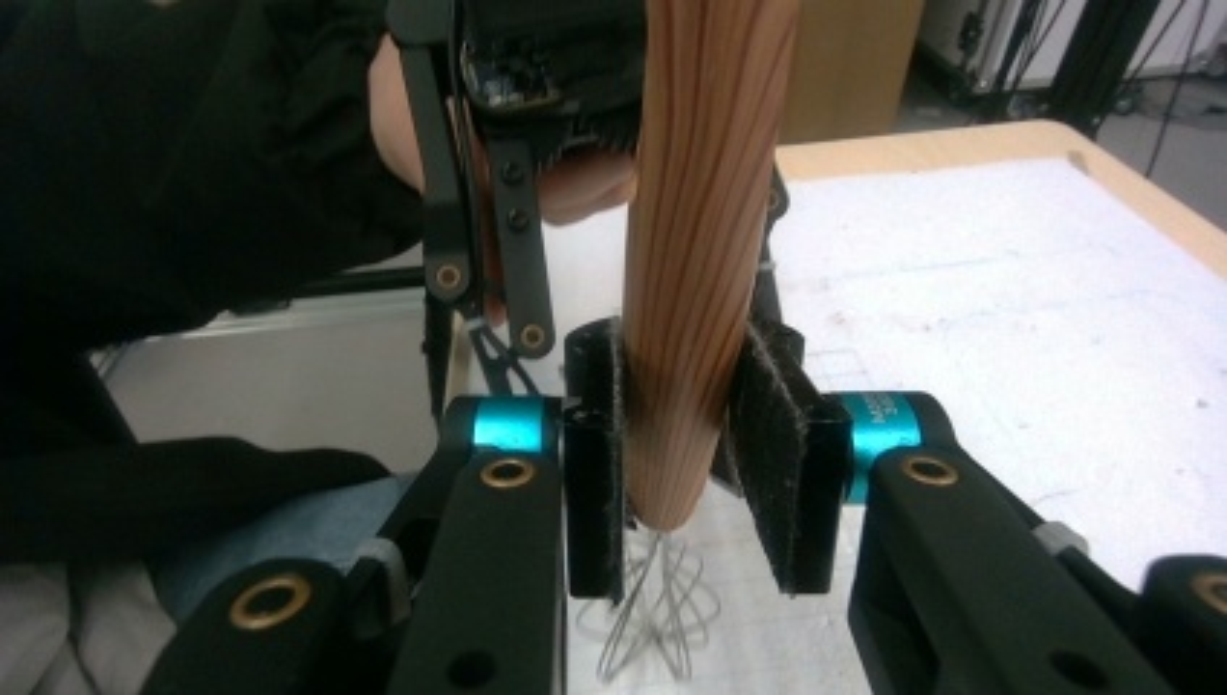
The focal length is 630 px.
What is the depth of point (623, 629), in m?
0.277
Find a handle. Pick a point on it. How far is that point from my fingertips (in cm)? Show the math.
Where the fingertips would meet: at (664, 382), depth: about 11.2 cm
Handle: at (710, 218), depth: about 7.7 cm
Ahead = object depth - fingertip depth = 7.7 - 11.2 = -3.5 cm
Right of the fingertips: about 0.3 cm
Down from the fingertips: about -2.2 cm
Straight-line distance = sqrt(ahead^2 + right^2 + down^2) = sqrt((-3.5)^2 + 0.3^2 + (-2.2)^2) = 4.1 cm
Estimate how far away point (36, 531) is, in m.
0.289
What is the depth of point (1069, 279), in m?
0.429
